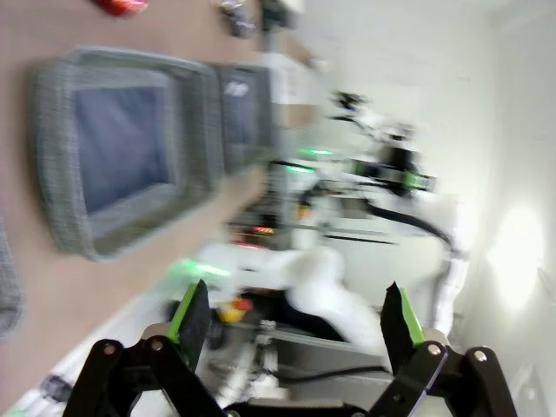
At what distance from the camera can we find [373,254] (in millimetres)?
3449

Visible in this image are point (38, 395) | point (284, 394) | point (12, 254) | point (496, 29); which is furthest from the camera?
point (496, 29)

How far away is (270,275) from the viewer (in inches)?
33.10

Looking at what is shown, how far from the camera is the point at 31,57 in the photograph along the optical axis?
22.9 centimetres

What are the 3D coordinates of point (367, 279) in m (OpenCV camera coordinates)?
(1.027, 0.794, 3.585)

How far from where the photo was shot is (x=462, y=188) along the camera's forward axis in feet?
9.965

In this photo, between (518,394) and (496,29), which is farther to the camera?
(496,29)

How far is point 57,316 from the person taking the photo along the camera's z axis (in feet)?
0.985

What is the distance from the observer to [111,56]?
0.278 m

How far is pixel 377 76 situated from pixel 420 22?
0.779 meters

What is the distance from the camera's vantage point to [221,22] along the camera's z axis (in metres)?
0.618

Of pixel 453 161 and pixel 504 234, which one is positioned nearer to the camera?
pixel 504 234

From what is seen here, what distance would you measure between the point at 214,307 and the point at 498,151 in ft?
10.401

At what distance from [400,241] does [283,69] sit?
238.5cm

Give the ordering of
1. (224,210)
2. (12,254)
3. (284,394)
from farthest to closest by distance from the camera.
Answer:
(284,394) → (224,210) → (12,254)

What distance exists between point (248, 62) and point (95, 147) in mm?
568

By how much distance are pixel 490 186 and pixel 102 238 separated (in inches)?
141.28

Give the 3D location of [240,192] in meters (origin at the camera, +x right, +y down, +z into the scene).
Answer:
(-0.106, -0.051, 0.818)

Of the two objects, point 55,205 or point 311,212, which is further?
point 311,212

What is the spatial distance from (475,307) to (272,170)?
286.2 cm

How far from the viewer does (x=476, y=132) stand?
110.27 inches

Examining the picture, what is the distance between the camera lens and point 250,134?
2.679 ft

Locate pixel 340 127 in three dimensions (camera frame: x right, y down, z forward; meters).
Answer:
(0.596, -0.856, 3.073)
